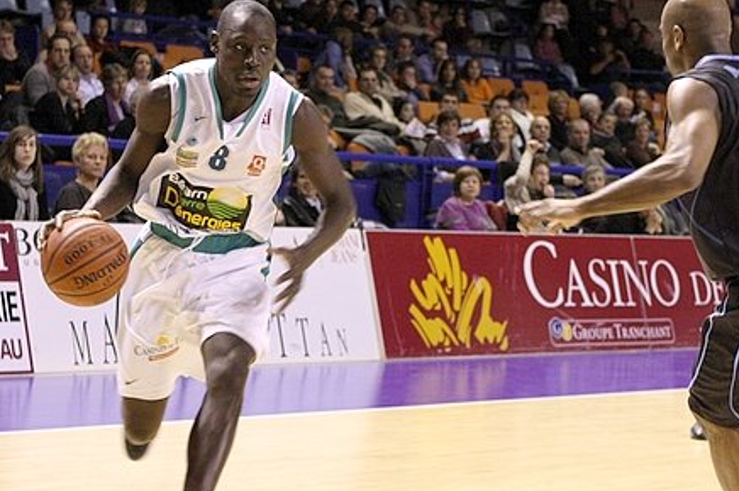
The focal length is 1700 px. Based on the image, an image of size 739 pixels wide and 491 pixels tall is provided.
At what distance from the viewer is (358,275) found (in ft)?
48.1

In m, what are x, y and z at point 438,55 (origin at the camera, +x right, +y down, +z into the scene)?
(0.84, -2.34, 20.83)

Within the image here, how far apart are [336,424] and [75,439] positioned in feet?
5.55

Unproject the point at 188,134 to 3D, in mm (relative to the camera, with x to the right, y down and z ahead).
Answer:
(-652, -401, 6154)

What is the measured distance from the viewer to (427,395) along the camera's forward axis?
39.8 ft

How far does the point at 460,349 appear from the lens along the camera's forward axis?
608 inches

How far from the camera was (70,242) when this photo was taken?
6.04 metres

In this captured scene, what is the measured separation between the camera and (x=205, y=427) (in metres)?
5.71

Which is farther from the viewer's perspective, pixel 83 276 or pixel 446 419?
pixel 446 419

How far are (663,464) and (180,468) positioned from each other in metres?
2.47

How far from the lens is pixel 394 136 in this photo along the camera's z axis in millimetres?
17819

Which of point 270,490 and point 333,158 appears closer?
point 333,158

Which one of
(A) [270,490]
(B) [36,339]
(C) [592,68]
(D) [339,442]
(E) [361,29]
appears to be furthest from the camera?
(C) [592,68]

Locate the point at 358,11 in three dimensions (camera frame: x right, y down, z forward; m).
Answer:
(-0.14, -3.07, 22.20)

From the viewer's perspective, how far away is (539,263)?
16.0 meters

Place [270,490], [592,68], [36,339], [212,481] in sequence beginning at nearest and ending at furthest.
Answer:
1. [212,481]
2. [270,490]
3. [36,339]
4. [592,68]

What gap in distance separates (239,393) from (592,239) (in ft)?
36.1

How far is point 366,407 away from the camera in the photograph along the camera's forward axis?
11.2 meters

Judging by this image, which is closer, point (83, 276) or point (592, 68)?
point (83, 276)

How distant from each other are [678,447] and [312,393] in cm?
327

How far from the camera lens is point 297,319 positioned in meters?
14.2

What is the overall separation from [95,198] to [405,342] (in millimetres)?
8985

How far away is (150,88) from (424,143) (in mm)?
11604
